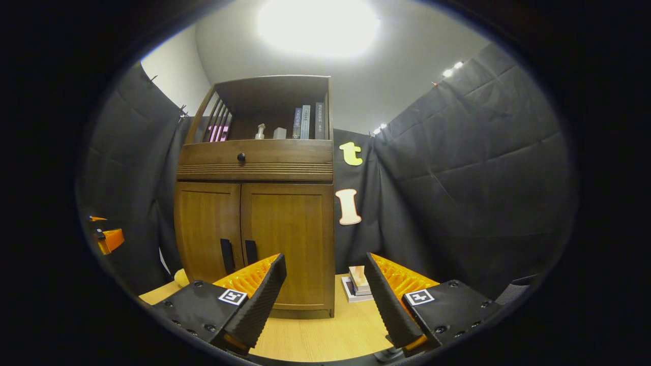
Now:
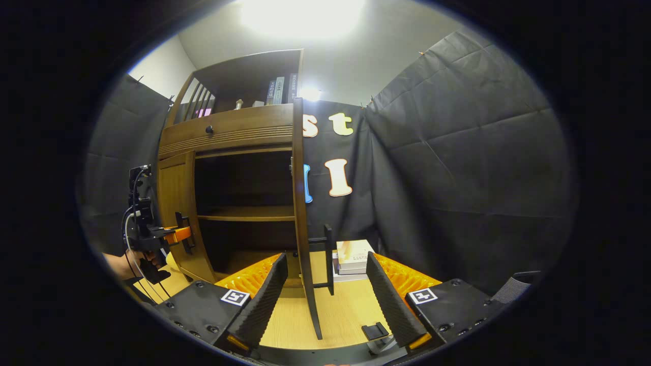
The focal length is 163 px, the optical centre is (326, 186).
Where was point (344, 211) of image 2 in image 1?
[353, 239]
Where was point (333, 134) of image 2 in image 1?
[344, 164]
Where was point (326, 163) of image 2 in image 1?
[337, 193]
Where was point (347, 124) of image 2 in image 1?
[356, 154]
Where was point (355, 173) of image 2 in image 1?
[364, 202]
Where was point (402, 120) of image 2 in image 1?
[411, 153]
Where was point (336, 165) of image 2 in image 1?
[347, 195]
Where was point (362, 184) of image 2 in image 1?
[370, 213]
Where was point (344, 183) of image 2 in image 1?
[354, 212]
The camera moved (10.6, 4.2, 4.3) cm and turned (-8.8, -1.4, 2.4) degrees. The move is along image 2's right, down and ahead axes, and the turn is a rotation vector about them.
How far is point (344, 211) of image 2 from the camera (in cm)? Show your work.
Same point in image 1: (353, 239)
Lens distortion: too large to triangulate
Depth by eye ≈ 118.8 cm
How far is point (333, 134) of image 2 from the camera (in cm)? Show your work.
Same point in image 1: (344, 164)
Lens distortion: too large to triangulate
Depth by eye ≈ 126.1 cm
